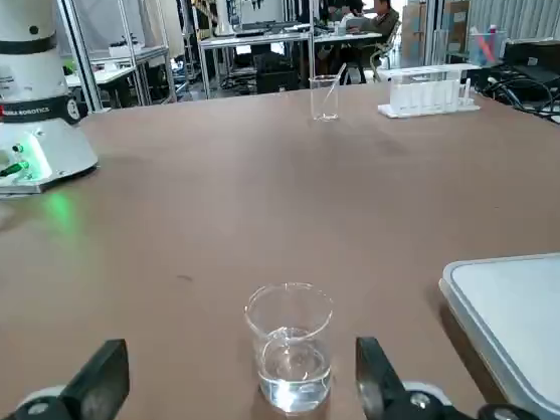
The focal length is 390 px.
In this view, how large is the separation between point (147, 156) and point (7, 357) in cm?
54.6

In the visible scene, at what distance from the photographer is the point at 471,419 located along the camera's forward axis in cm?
10.0

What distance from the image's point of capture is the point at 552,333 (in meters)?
0.274

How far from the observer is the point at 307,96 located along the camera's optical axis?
1.265 metres

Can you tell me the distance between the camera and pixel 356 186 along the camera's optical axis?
60.0cm

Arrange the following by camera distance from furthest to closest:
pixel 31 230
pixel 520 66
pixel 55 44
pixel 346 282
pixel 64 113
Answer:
pixel 520 66 → pixel 64 113 → pixel 55 44 → pixel 31 230 → pixel 346 282

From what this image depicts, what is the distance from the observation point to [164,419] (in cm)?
27.1

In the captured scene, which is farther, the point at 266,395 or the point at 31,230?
the point at 31,230

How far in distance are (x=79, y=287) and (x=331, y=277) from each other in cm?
27.0

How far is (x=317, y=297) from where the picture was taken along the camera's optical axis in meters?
0.289

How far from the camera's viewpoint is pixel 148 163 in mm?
776

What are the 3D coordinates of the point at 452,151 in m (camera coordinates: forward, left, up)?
(0.709, -0.312, 0.107)

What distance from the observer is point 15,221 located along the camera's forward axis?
22.68 inches

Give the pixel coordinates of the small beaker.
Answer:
(291, 346)

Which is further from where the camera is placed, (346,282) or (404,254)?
(404,254)

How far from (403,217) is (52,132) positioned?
0.602 meters

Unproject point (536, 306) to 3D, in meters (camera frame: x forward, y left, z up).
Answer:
(0.295, -0.190, -0.072)

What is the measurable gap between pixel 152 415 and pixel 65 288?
21.0 centimetres
